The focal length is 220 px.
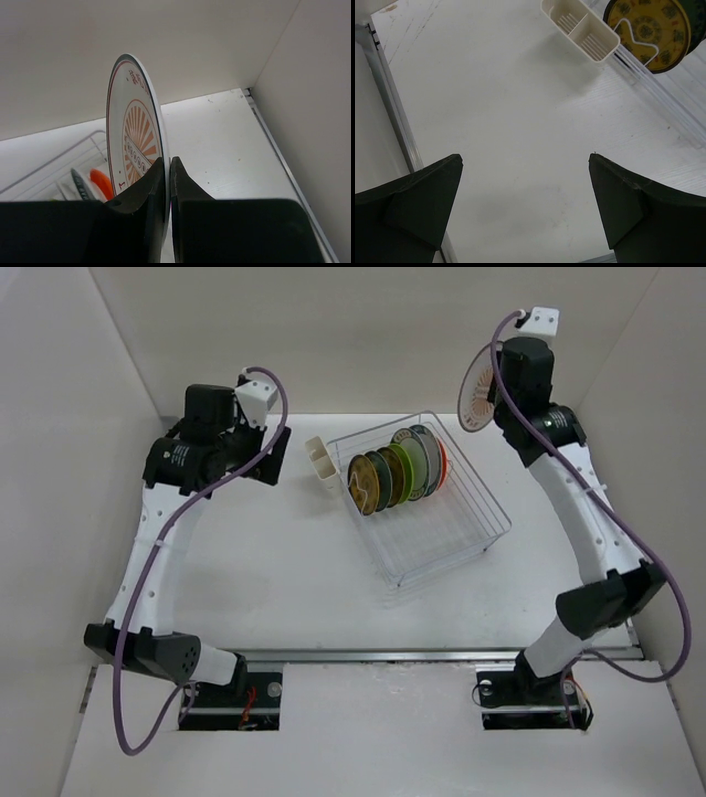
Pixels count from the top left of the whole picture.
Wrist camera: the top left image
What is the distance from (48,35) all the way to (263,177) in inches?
21.17

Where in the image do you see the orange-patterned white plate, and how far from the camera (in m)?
(134,137), 0.199 m

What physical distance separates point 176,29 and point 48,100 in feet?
1.046

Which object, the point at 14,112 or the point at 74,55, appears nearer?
the point at 74,55

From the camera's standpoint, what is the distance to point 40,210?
0.033 metres

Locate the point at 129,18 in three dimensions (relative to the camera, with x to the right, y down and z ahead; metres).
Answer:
(-0.081, -0.197, 0.369)

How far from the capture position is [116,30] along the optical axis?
0.382 meters

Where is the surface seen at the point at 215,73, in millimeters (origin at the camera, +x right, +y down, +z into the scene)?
(101, -156, 565)

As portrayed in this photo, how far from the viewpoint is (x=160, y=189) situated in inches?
3.77

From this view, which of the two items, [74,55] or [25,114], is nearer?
[74,55]

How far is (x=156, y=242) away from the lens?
0.073 metres

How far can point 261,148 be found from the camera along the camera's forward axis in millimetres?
572

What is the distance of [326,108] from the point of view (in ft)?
1.435

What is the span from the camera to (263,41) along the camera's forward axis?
510 mm

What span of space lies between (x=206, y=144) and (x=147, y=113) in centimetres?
41.8

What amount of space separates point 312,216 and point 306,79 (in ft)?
1.074

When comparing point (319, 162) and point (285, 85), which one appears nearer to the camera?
point (319, 162)

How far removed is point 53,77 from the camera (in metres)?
0.431
